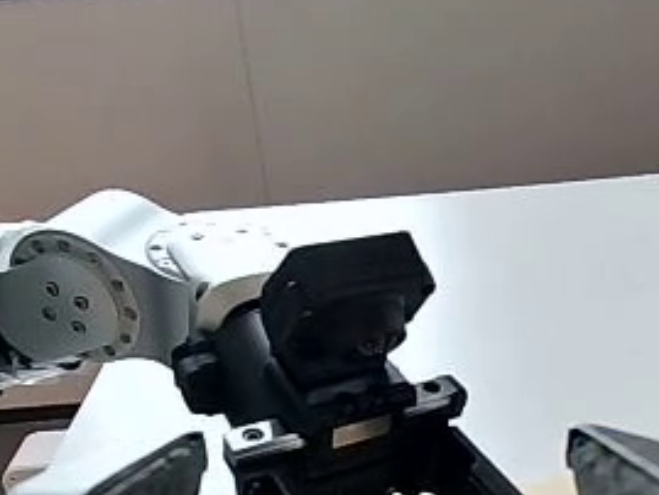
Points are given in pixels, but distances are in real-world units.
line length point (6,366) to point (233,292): 12.2 cm
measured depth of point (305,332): 21.2 cm
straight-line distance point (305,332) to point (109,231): 11.7 cm
